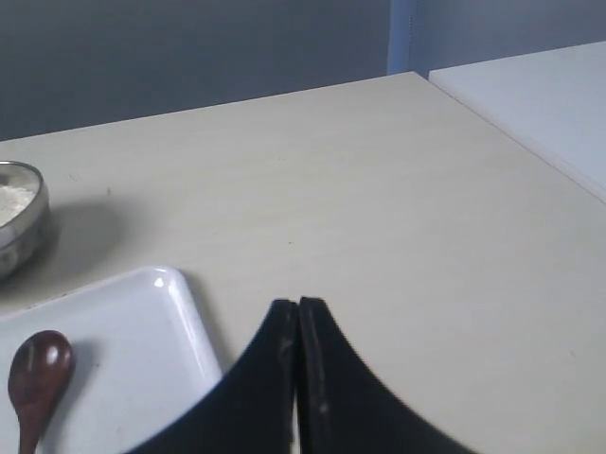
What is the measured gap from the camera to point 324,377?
8.0cm

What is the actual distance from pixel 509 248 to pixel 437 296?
85mm

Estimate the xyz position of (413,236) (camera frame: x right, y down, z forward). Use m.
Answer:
(0.097, 0.026, 0.405)

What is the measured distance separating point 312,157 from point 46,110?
538mm

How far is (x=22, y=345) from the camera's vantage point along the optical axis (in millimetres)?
314

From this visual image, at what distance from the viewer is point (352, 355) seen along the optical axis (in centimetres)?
8.8

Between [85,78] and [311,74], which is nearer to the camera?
[85,78]

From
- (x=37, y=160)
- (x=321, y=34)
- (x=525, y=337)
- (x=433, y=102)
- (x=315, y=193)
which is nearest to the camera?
(x=525, y=337)

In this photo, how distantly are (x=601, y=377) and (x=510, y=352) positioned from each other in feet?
0.17

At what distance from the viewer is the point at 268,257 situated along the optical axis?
0.40 metres

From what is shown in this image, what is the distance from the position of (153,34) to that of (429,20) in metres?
0.53

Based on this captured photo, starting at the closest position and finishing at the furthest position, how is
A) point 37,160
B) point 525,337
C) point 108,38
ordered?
point 525,337
point 37,160
point 108,38

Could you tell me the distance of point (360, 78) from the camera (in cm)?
99.6

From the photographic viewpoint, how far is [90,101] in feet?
2.70

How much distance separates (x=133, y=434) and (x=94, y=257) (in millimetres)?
184

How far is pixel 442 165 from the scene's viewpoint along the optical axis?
0.49 m

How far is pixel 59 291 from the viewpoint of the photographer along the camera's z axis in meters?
0.38

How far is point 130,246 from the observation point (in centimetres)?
42.2

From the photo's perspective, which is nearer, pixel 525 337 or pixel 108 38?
pixel 525 337

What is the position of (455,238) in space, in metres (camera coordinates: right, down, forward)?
(0.131, 0.027, 0.399)

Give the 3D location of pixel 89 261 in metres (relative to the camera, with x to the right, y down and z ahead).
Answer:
(-0.185, 0.047, 0.409)

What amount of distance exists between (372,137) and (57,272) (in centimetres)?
35.9

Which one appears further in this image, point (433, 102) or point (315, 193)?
point (433, 102)
